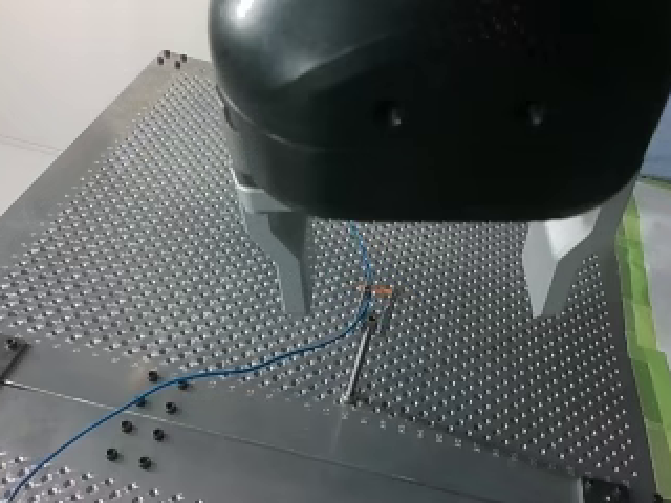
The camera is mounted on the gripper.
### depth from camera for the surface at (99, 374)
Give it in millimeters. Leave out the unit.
645

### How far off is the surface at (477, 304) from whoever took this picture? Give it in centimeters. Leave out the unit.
80.4

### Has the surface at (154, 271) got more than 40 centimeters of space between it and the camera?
yes

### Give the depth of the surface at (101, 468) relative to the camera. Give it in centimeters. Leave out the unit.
57.1

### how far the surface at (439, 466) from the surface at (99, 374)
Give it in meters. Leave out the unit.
0.349

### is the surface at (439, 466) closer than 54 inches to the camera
yes

